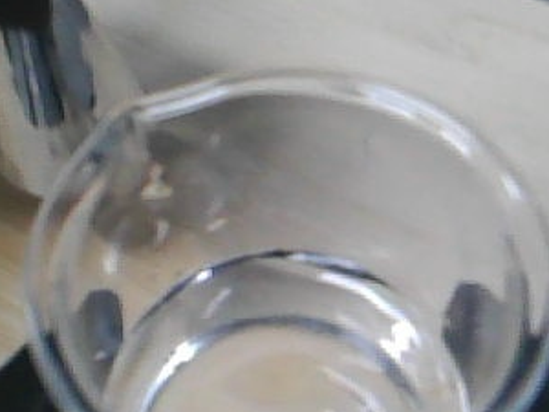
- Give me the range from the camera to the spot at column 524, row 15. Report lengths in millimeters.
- The camera is 278 millimeters from the spot at column 524, row 15.
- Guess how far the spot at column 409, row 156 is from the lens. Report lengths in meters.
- Looks like 0.160 meters.
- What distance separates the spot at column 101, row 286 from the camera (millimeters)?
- It's about 137 millimeters away.
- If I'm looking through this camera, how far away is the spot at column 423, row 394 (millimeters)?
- 131 millimeters.
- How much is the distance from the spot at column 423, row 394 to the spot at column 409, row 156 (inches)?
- I get 1.8 inches.
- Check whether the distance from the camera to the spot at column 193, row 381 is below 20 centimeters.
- yep
